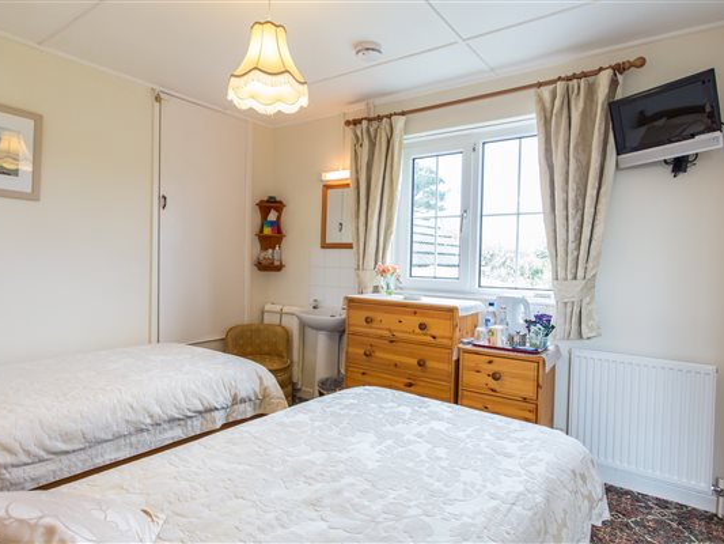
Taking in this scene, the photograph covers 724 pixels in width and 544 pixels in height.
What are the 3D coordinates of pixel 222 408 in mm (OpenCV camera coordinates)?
(-787, 767, 2339)

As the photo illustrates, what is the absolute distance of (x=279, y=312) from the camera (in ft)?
12.9

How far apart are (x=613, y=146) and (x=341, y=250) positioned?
212cm

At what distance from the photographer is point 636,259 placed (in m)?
2.53

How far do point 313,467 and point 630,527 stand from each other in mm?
1879

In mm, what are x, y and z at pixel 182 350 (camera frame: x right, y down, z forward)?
(-1214, 528, 2805)

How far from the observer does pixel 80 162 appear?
2.83 m

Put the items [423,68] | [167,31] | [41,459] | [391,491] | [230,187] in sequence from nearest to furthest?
[391,491], [41,459], [167,31], [423,68], [230,187]

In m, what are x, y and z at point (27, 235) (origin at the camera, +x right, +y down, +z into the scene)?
(-2.12, -0.23, 2.59)

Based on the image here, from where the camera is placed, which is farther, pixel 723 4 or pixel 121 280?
pixel 121 280

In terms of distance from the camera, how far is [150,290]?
3.24 metres

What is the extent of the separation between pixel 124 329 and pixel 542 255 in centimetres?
305

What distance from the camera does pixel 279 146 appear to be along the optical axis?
4182 millimetres

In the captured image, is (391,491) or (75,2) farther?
(75,2)

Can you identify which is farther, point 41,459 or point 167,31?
point 167,31

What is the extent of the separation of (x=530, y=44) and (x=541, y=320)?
64.5 inches

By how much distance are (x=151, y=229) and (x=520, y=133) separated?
282cm

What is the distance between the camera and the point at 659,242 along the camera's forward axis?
247cm

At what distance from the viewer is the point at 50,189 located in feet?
8.82

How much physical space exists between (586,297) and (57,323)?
3.37 meters

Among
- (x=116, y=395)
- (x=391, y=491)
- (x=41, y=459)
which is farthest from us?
(x=116, y=395)

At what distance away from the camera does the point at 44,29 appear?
242 cm

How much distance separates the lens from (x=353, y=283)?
11.9 ft
